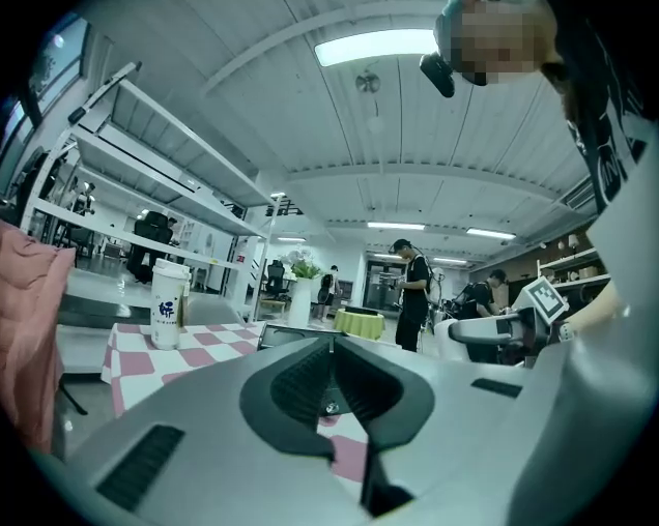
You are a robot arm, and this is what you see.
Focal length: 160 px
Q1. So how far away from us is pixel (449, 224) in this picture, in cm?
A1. 321.1 centimetres

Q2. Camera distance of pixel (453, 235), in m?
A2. 3.319 metres

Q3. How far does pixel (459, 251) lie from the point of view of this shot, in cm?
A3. 428.0 centimetres

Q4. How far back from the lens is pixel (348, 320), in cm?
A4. 172.3 centimetres

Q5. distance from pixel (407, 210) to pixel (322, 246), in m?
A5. 2.714 metres

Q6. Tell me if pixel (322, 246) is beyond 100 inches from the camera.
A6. yes

